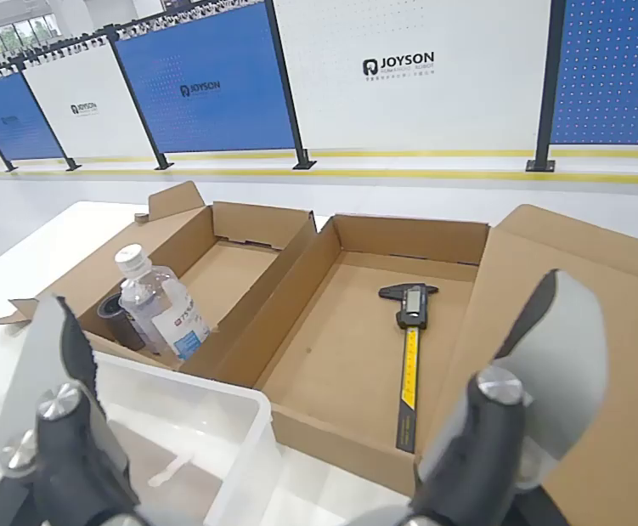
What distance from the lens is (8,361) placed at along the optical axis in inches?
23.03

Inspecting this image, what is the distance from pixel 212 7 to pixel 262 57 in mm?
480

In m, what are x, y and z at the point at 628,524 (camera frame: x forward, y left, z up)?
(0.267, -0.206, -0.173)

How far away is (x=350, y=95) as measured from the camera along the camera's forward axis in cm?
257.6

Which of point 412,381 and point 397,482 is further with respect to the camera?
point 412,381

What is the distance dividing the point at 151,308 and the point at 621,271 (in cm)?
51.3

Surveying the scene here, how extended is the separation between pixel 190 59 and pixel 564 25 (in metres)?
2.275

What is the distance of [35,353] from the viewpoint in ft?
0.290

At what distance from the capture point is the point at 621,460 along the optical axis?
306 mm

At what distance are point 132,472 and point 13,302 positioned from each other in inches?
14.92

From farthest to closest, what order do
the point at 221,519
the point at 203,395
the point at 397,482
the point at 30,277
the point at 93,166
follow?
the point at 93,166 → the point at 30,277 → the point at 203,395 → the point at 397,482 → the point at 221,519

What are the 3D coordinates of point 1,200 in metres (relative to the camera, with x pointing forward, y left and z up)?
(3.989, 3.392, 0.674)

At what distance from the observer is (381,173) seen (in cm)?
260.9

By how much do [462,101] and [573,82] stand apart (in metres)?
0.518

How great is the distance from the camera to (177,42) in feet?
9.223

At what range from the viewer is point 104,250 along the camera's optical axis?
0.777m

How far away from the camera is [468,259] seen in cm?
55.2

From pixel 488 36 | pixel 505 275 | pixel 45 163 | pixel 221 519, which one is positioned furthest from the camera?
pixel 45 163

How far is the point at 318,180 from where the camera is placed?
106.34 inches

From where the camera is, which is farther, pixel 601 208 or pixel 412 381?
pixel 601 208

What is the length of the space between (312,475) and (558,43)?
2.324m

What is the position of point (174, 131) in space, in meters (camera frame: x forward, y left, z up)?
(3.383, 1.221, 1.123)

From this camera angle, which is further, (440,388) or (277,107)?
(277,107)
